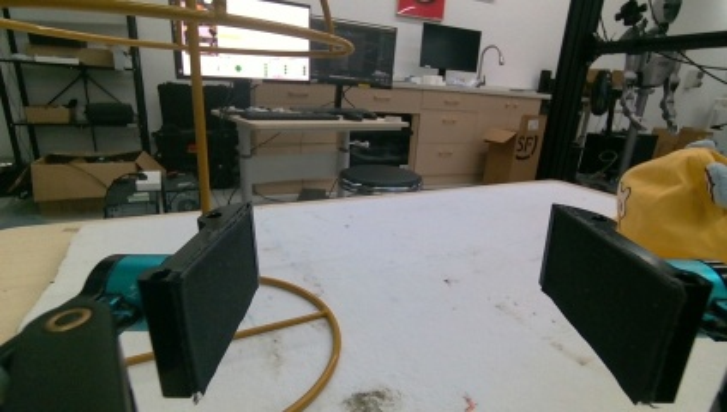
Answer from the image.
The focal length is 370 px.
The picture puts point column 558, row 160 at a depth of 1.50m.
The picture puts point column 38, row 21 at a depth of 2.45m.
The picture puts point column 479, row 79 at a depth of 3.60m.
